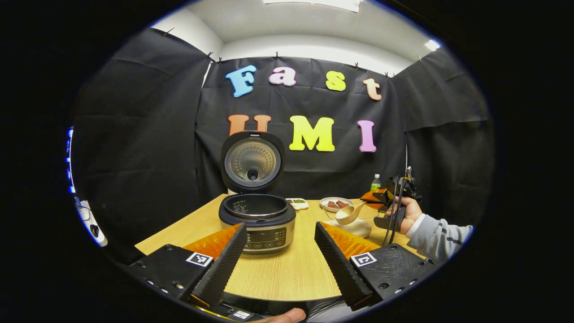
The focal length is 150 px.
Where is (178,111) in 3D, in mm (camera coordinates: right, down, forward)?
(-770, -412, 729)

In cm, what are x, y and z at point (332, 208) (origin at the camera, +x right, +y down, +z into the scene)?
(23.9, 26.6, 67.9)

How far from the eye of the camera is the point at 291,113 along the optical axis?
3.334ft

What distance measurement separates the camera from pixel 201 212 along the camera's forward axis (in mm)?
565

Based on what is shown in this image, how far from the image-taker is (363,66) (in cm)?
99.0

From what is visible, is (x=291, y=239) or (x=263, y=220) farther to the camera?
(x=291, y=239)

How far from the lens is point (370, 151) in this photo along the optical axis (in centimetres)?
100.2

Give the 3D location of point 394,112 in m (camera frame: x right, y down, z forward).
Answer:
(1.006, -0.534, 0.969)

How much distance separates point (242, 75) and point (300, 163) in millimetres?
964

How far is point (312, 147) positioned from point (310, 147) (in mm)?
20

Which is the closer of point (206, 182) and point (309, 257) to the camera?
point (309, 257)

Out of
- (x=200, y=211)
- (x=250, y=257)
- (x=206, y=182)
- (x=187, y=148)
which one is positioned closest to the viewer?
(x=250, y=257)

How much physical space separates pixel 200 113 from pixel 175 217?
917 mm

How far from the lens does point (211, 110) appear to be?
0.934 m

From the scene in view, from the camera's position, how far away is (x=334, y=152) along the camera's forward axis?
3.389 ft

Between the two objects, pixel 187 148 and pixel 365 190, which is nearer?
pixel 187 148

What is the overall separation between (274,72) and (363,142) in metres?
0.983

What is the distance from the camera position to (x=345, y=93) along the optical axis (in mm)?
1011

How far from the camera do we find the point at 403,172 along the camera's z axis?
3.178ft

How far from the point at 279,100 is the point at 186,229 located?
1083 mm

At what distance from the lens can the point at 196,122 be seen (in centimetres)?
91.5

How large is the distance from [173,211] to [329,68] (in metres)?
1.811

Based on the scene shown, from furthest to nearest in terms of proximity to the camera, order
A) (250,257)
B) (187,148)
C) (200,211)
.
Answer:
(187,148) → (200,211) → (250,257)
